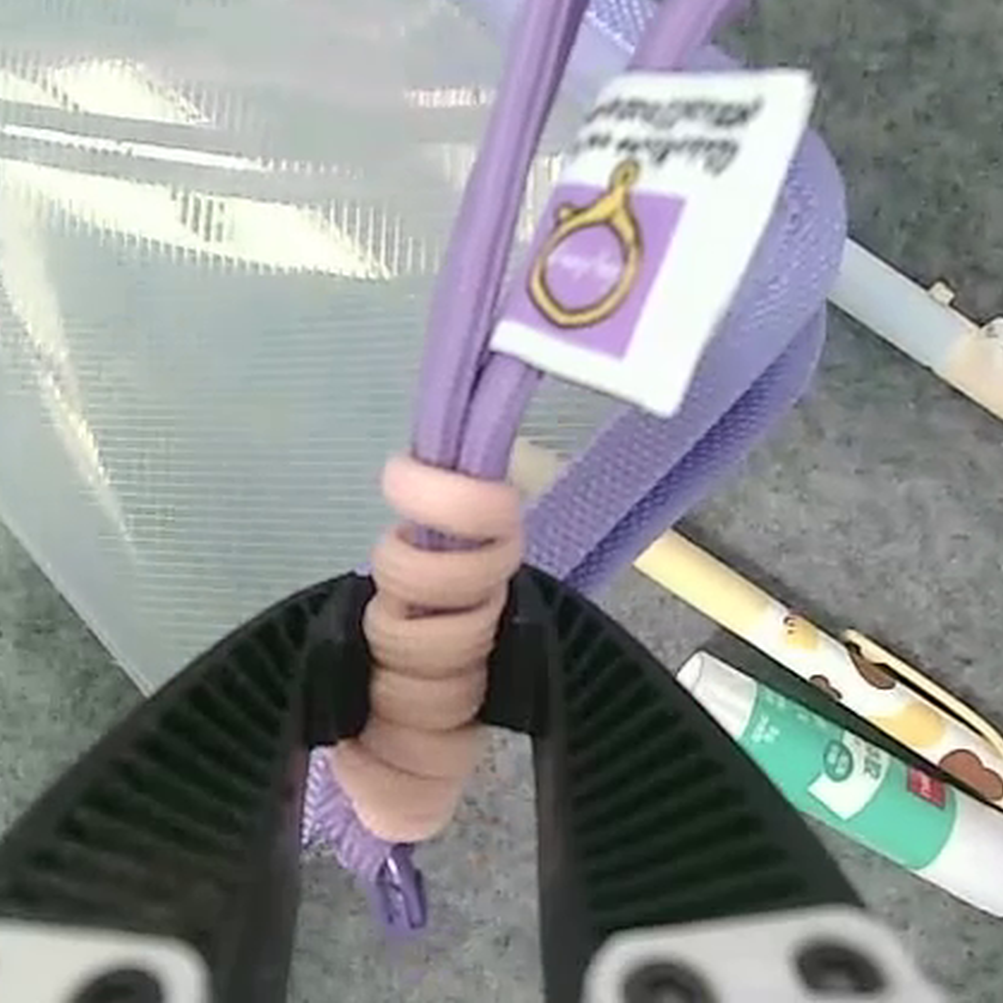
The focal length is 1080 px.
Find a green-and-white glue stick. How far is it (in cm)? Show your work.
Pixel: (850, 786)
Edges: (832, 826), (875, 746)
Apparent span = √((875 - 832)² + (826 - 746)²) = 91 px
True span ≈ 1.9 cm
Depth = focal length · true span / apparent span = 1080 · 1.9 / 91 = 22.5 cm
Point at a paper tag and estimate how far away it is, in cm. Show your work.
Pixel: (664, 199)
Edges: (587, 383), (715, 73)
Apparent span = √((715 - 587)² + (383 - 73)²) = 335 px
True span ≈ 2.9 cm
Depth = focal length · true span / apparent span = 1080 · 2.9 / 335 = 9.3 cm
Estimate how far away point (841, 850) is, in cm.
24.3
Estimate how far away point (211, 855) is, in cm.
8.4
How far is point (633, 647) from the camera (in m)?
0.114
